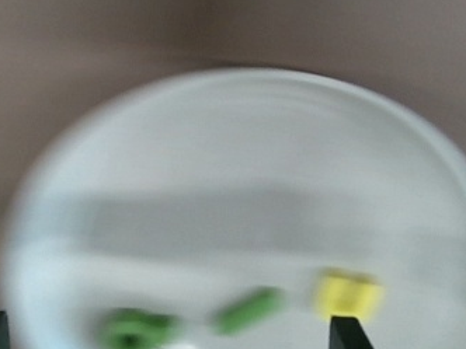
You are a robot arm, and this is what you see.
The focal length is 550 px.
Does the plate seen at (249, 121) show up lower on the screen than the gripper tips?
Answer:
no
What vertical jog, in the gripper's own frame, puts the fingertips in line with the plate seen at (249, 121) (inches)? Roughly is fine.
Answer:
2 up
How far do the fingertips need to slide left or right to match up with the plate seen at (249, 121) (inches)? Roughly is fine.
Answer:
1 to the right
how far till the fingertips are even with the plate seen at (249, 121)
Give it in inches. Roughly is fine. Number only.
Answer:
2
